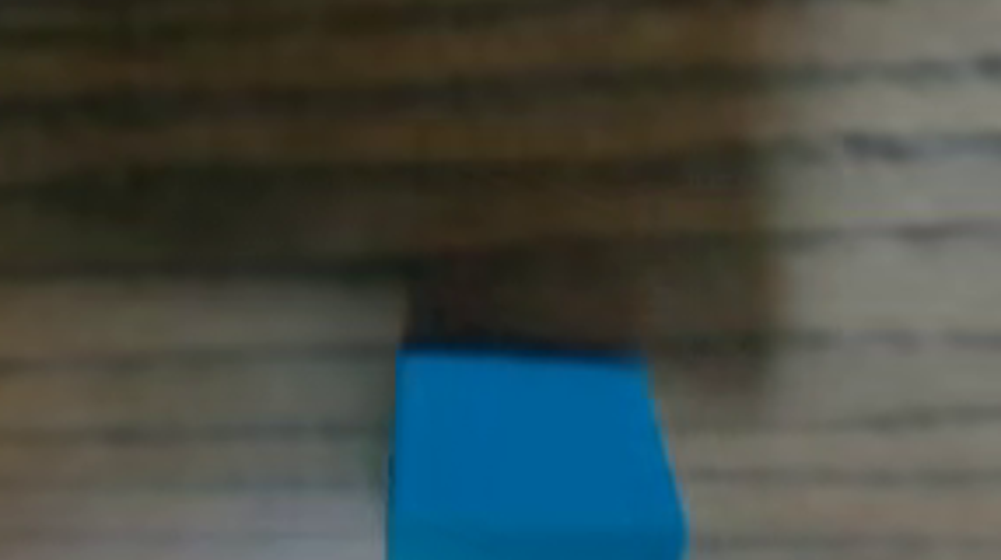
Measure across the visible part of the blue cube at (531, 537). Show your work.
Real size ≈ 2.6 cm
Endpoints: (388, 532), (689, 543)
Size in the image = sqrt((689 - 388)^2 + (543 - 532)^2) = 301 px
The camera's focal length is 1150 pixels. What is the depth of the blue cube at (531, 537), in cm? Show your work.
Distance = focal length * real size / size in the image = 1150 * 2.6 / 301 = 9.9 cm
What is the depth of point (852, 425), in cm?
12.3
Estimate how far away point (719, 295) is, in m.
0.115
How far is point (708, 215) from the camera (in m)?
0.111
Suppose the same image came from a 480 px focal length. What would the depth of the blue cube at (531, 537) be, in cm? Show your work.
Distance = focal length * real size / size in the image = 480 * 2.6 / 301 = 4.1 cm
